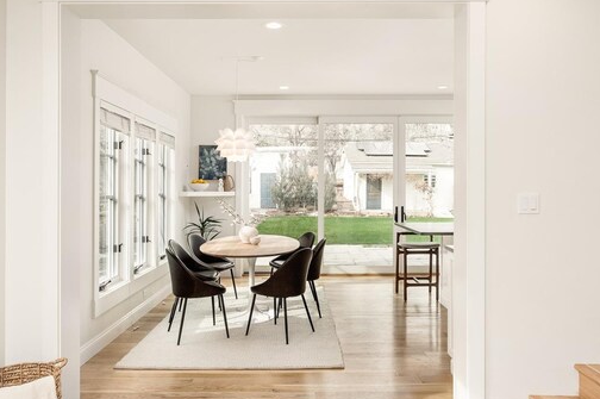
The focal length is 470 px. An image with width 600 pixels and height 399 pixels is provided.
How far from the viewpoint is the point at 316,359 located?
11.0 ft

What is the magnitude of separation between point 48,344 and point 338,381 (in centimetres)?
173

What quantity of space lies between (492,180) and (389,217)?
447 cm

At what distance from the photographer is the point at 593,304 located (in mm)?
2417

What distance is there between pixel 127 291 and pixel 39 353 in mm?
1884

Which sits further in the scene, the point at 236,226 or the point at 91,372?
the point at 236,226

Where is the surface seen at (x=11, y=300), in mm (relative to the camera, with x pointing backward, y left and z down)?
(-2387, 1487, 522)

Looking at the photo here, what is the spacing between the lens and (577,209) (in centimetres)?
242

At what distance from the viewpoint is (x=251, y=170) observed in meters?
6.87

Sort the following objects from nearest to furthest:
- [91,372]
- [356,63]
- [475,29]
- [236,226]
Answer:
1. [475,29]
2. [91,372]
3. [356,63]
4. [236,226]

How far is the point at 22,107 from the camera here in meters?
2.39

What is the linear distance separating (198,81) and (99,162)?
97.8 inches

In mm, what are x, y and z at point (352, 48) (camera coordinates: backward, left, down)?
(-4515, -509, -1449)

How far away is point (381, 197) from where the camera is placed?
22.5ft

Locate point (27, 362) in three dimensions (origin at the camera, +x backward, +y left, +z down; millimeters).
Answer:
(-2350, 1384, 831)

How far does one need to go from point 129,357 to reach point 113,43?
2.57m

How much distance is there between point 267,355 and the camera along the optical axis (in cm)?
344

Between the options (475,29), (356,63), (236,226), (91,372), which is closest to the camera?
(475,29)

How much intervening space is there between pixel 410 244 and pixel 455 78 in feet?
9.57

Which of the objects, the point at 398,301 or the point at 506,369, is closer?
the point at 506,369

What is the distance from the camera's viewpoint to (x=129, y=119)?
14.1 feet

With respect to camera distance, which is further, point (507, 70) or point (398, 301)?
point (398, 301)

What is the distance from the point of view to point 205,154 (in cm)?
665
